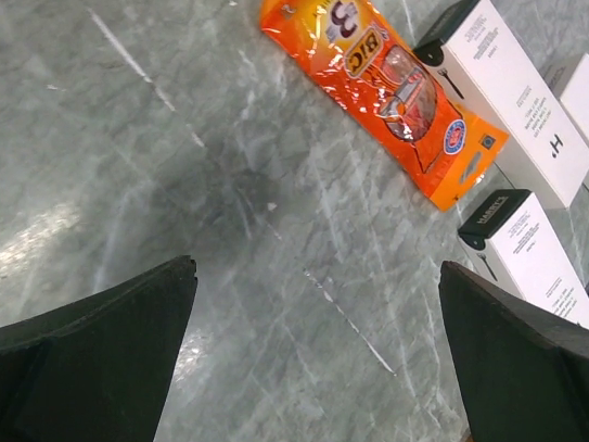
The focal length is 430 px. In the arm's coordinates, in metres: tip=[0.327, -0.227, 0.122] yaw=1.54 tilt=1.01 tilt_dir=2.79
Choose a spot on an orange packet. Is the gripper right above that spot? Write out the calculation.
Orange packet: pixel (319, 14)
Where the gripper would land: (240, 255)
Gap right in the picture: about 0.037 m
Gap up in the picture: about 0.142 m
Picture right, in the arm's axes = (cos(yaw), sin(yaw)) = (cos(1.54), sin(1.54)) = (0.031, 1.000)
Picture up, in the arm's axes = (-sin(yaw), cos(yaw)) = (-1.000, 0.031)
Move = gap right * picture right + gap up * picture up = 0.037 * (0.031, 1.000) + 0.142 * (-1.000, 0.031) = (-0.141, 0.041) m
New position = tip + move = (0.327, -0.227) + (-0.141, 0.041) = (0.186, -0.186) m
Length of the move = sqrt((-0.141)^2 + 0.041^2) = 0.147 m
Lined up (within 0.02 m)? 0.147 >= 0.02, so no
